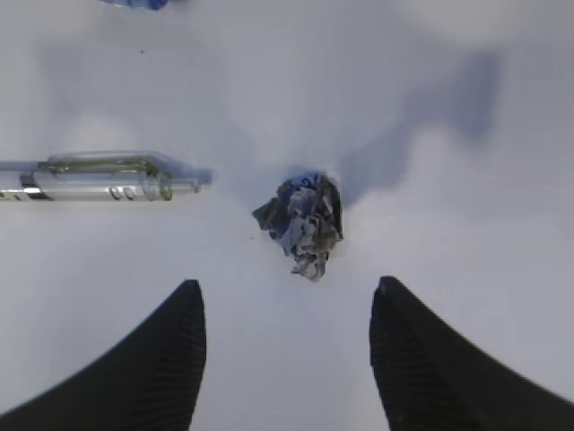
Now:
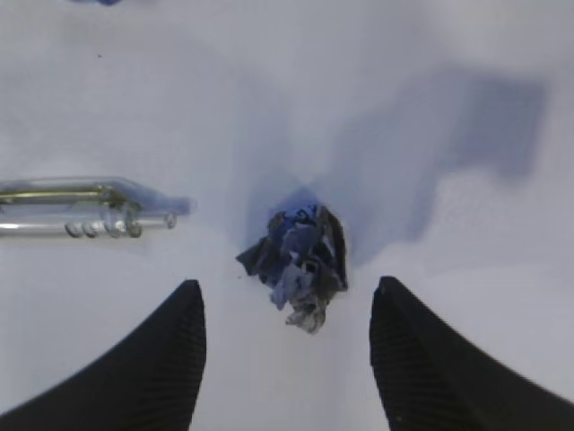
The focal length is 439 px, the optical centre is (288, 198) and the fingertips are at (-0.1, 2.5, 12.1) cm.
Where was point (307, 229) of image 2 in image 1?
[309, 192]
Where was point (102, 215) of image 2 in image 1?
[140, 181]
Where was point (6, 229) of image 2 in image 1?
[59, 193]
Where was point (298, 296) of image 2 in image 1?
[302, 243]
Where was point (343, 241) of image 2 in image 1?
[340, 202]
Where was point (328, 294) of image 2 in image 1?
[328, 243]
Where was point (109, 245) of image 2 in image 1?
[144, 210]
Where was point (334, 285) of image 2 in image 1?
[333, 236]
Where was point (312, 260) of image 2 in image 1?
[314, 216]
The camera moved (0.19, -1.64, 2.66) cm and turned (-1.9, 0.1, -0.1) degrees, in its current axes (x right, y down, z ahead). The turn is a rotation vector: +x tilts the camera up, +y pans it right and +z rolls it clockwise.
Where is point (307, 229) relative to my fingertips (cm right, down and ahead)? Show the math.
In image 1: (309, 192)
Lens distortion: small
Corrected for the turn = (309, 192) rotated by (1.9, -0.1, 0.1) degrees = (308, 177)
Disparity in y = 177 − 229 = -52 px
Pixels from centre = 177 − 198 = -21 px
Depth = (focal length × move down − pixels from centre × move ahead) ÷ disparity = (439 × (-1.64) − (-21) × 2.66) ÷ (-52) = (-719.96 − (-55.86)) ÷ (-52) = -664.1 ÷ (-52) = 12.8 cm
Right of the camera = (x − centre x) × depth ÷ focal length = (307 − 288) × 12.8 ÷ 439 = 0.6 cm
Down from the camera = (y − centre y) × depth ÷ focal length = (229 − 198) × 12.8 ÷ 439 = 0.9 cm
Offset = (right, down, depth) − fingertips = (0.6, 0.9, 12.8) − (-0.1, 2.5, 12.1) = (0.7, -1.6, 0.7) cm
Between the fingers? maybe
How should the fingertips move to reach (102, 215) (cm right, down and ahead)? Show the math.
In image 1: (140, 181)
Lens distortion: small
Corrected for the turn = (140, 181) rotated by (1.9, -0.1, 0.1) degrees = (139, 166)
Disparity in y = 166 − 215 = -49 px
Pixels from centre = 166 − 198 = -32 px
Depth = (focal length × move down − pixels from centre × move ahead) ÷ disparity = (439 × (-1.64) − (-32) × 2.66) ÷ (-49) = (-719.96 − (-85.12)) ÷ (-49) = -634.84 ÷ (-49) = 13.0 cm
Right of the camera = (x − centre x) × depth ÷ focal length = (102 − 288) × 13.0 ÷ 439 = -5.5 cm
Down from the camera = (y − centre y) × depth ÷ focal length = (215 − 198) × 13.0 ÷ 439 = 0.5 cm
Offset = (right, down, depth) − fingertips = (-5.5, 0.5, 13.0) − (-0.1, 2.5, 12.1) = (-5.4, -2.0, 0.9) cm
Between the fingers? no
